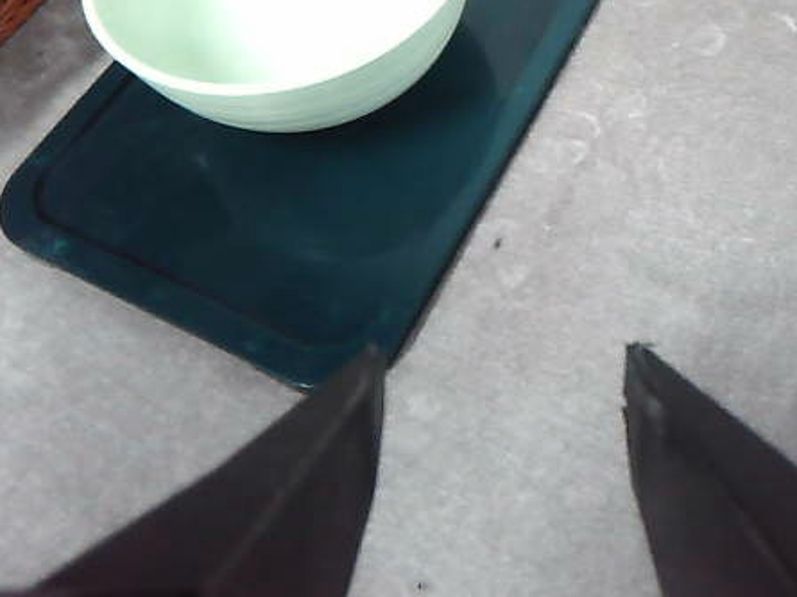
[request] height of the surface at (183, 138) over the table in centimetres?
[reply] 0.0 cm
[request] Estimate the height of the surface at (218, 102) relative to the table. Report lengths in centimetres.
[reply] 5.6 cm
